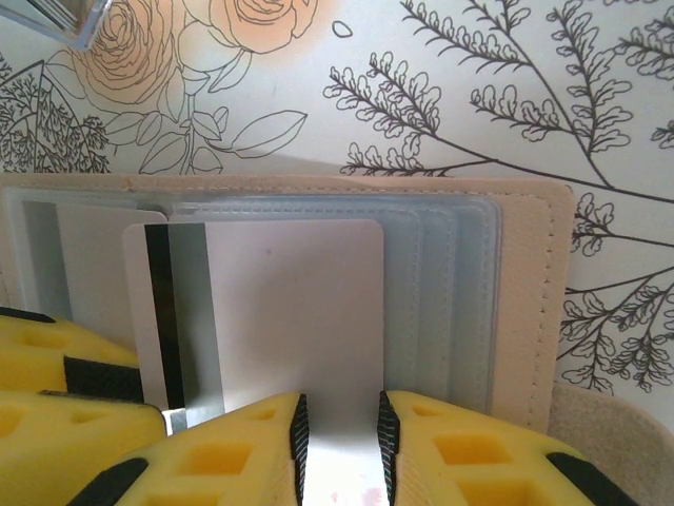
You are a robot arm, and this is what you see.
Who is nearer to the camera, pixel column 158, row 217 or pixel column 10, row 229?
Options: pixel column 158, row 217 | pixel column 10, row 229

pixel column 158, row 217

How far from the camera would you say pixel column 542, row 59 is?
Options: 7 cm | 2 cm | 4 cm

7 cm

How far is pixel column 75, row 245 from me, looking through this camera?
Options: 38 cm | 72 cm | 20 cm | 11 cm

11 cm

